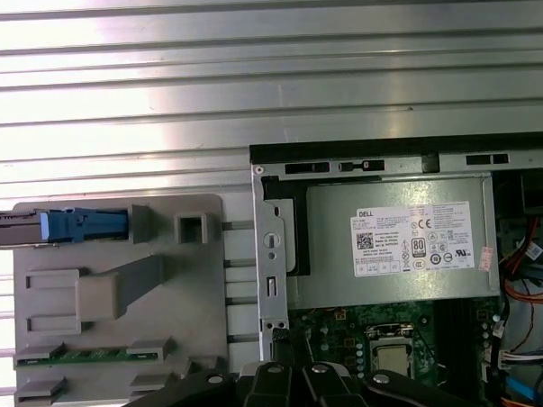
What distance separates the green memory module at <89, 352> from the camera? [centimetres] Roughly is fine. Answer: 35 centimetres
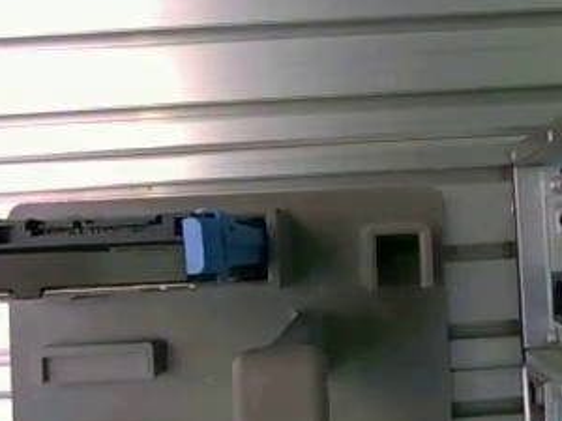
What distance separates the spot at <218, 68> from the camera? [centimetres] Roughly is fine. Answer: 39 centimetres
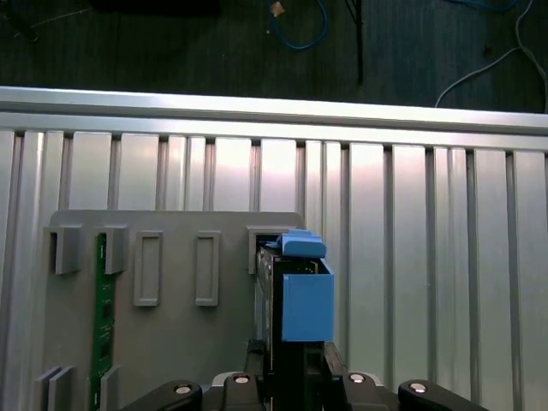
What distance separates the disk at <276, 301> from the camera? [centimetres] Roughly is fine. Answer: 13 centimetres
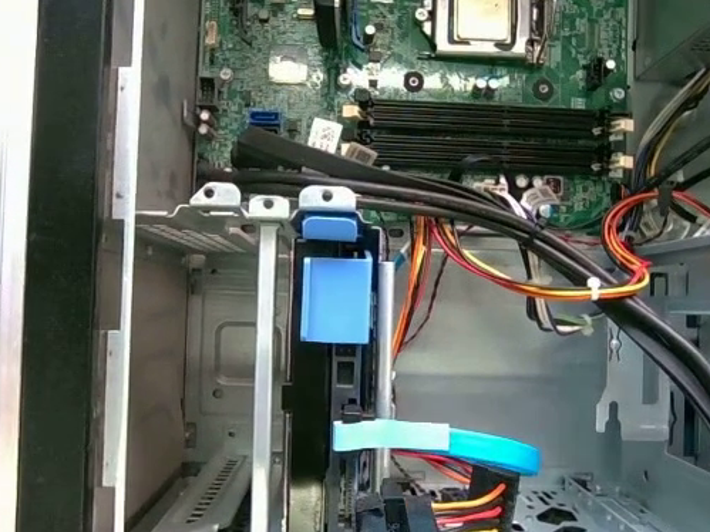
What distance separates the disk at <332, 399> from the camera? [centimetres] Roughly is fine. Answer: 18 centimetres
